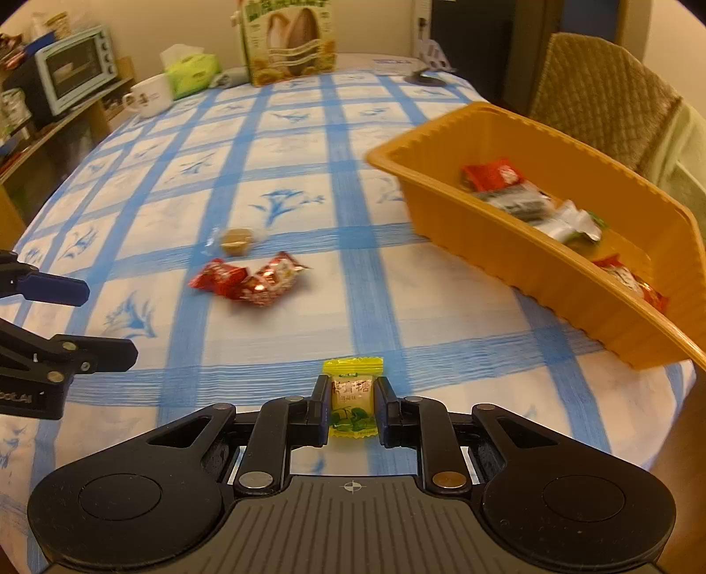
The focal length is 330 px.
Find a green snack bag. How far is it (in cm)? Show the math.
Location: (354, 375)
Edges: (353, 357), (353, 437)
Apparent span = 437 - 357 = 80 px
Physical span ≈ 3.7 cm
Distance from the camera = focal length · physical span / apparent span = 330 · 3.7 / 80 = 15.3 cm
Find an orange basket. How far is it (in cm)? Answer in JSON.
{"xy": [569, 292], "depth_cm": 17.2}
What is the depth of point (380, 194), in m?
0.285
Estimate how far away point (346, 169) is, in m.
0.314
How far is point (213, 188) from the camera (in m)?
0.305
